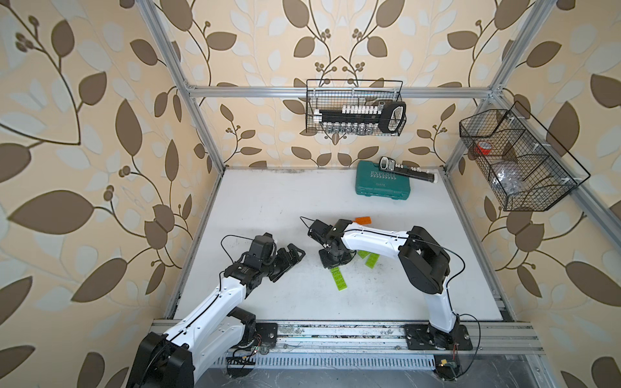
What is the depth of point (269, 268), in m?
0.70
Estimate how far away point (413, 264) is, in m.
0.49
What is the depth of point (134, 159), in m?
0.70
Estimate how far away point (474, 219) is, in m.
1.08
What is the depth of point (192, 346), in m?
0.43
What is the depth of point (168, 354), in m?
0.44
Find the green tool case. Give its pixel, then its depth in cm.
(372, 181), 112.0 cm
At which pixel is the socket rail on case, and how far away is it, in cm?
(388, 164), 115.1 cm
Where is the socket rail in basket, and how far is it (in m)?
(388, 117), 0.849 m
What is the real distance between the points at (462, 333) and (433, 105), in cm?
84.1
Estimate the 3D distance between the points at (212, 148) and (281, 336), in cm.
87.0
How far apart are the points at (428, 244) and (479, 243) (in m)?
0.66
